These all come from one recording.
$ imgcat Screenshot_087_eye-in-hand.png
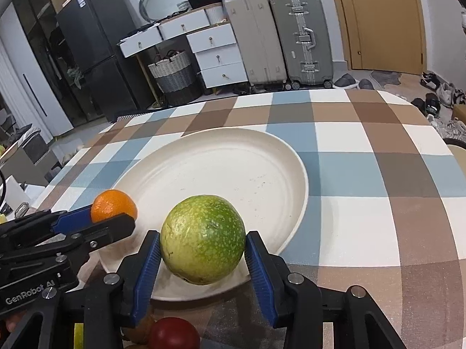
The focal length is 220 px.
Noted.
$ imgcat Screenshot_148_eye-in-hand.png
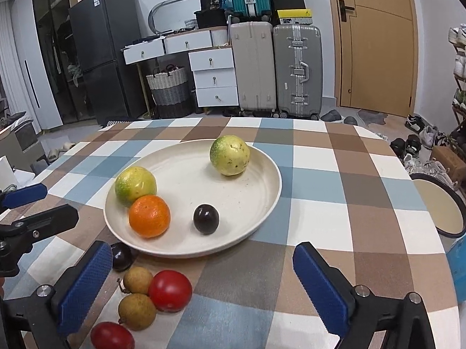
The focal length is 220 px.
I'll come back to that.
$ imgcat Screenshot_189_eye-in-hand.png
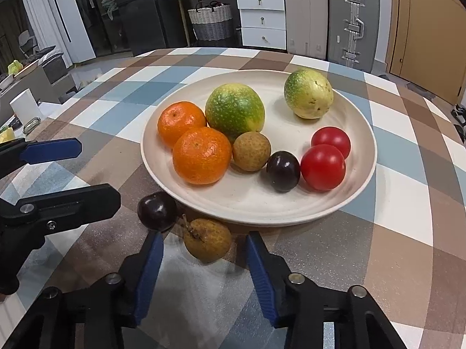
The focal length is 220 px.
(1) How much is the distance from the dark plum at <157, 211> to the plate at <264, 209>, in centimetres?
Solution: ~7 cm
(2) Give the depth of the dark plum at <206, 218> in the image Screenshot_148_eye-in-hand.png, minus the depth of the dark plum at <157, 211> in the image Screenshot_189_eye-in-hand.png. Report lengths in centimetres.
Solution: 6 cm
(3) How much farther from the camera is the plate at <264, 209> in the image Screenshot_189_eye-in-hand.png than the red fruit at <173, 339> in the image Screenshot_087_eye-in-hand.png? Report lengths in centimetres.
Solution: 4 cm
